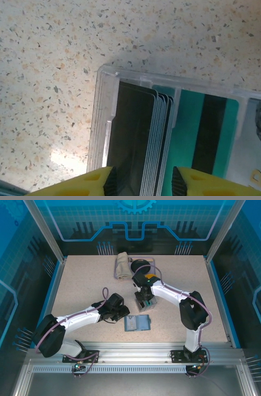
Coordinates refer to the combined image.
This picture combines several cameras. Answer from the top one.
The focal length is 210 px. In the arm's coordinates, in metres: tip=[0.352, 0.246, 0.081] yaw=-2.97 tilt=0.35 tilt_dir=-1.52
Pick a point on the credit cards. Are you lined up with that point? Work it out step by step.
Credit cards: at (151, 146)
Where the gripper would land: (143, 162)
Offset right in the picture ≈ 0.004 m
Offset up in the picture ≈ 0.009 m
Picture right, in the arm's axes = (cos(yaw), sin(yaw)) = (cos(-2.97), sin(-2.97)) = (-0.985, -0.171)
Picture up, in the arm's axes = (-sin(yaw), cos(yaw)) = (0.171, -0.985)
Move = offset right × picture right + offset up × picture up = 0.004 × (-0.985, -0.171) + 0.009 × (0.171, -0.985) = (-0.002, -0.010) m
New position = tip + move = (0.352, 0.246) + (-0.002, -0.010) = (0.350, 0.236) m
Distance to move = √((-0.002)² + (-0.010)²) = 0.010 m
Lined up (within 0.02 m)? 0.010 < 0.02, so yes
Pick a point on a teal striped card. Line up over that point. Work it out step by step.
Teal striped card: at (189, 146)
Where the gripper would land: (143, 162)
Offset right in the picture ≈ 0.026 m
Offset up in the picture ≈ 0.005 m
Picture right, in the arm's axes = (cos(yaw), sin(yaw)) = (cos(-2.97), sin(-2.97)) = (-0.985, -0.171)
Picture up, in the arm's axes = (-sin(yaw), cos(yaw)) = (0.171, -0.985)
Move = offset right × picture right + offset up × picture up = 0.026 × (-0.985, -0.171) + 0.005 × (0.171, -0.985) = (-0.025, -0.009) m
New position = tip + move = (0.352, 0.246) + (-0.025, -0.009) = (0.327, 0.237) m
Distance to move = √((-0.025)² + (-0.009)²) = 0.027 m
Already lined up (within 0.02 m)? 0.027 ≥ 0.02, so no
